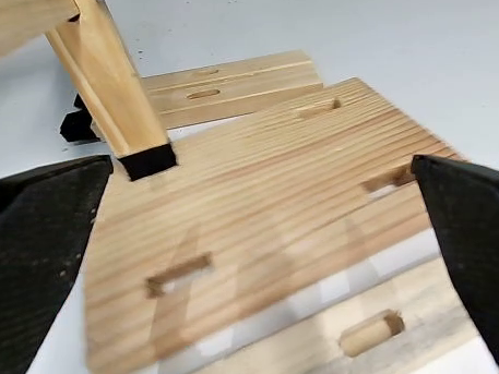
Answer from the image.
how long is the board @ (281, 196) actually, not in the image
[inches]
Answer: Roughly 9.0 in.
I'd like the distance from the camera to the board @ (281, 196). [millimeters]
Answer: Roughly 202 mm.
